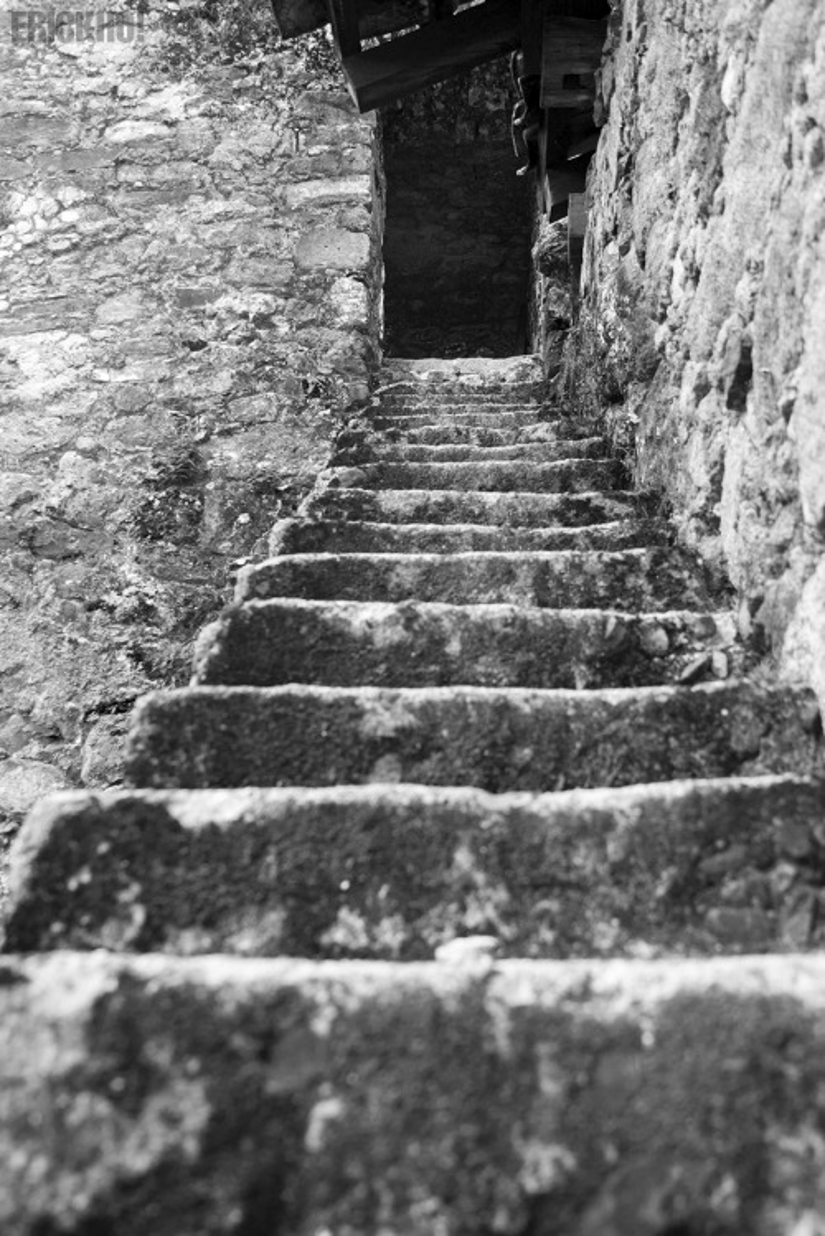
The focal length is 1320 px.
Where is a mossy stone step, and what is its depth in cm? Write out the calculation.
Position in the image: (456, 644)
Edges: (198, 644), (738, 649)
Apparent span = √((738 - 198)² + (649 - 644)²) = 540 px
Physical span ≈ 98.9 cm
Distance = focal length × physical span / apparent span = 1320 × 98.9 / 540 = 241.8 cm
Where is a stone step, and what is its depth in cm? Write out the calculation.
Position in the image: (471, 736)
Edges: (134, 736), (817, 731)
Apparent span = √((817 - 134)² + (736 - 731)²) = 683 px
Physical span ≈ 113.0 cm
Distance = focal length × physical span / apparent span = 1320 × 113.0 / 683 = 218.4 cm
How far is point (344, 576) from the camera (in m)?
2.680
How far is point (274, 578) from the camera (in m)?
2.665
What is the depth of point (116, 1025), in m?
1.753
